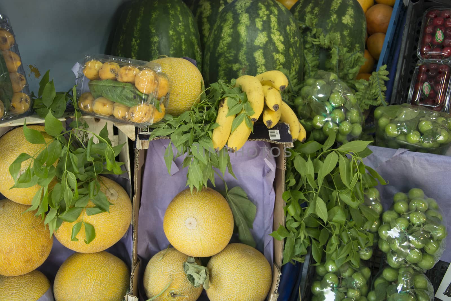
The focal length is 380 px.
From the viewpoint of this photo, the bag of green plums at 412,231 is nine hundred twelve millimetres away.
The netted yellow melon at 100,221 is at a depth of eight hundred three millimetres.
The scene depth at the leaf sprig at 66,169 is seven hundred fifteen millimetres.
Of the pair the spot at pixel 146,33 and the spot at pixel 251,103, the one farther out is the spot at pixel 146,33.
When the spot at pixel 388,228 and the spot at pixel 91,86 are compared by camera distance, the farther is the spot at pixel 388,228.
Along the camera's viewing axis, the banana bunch is seven hundred eighty-two millimetres out.
Taking depth into account, the netted yellow melon at 100,221 and the banana bunch at 260,104 are four hundred ten millimetres apart.
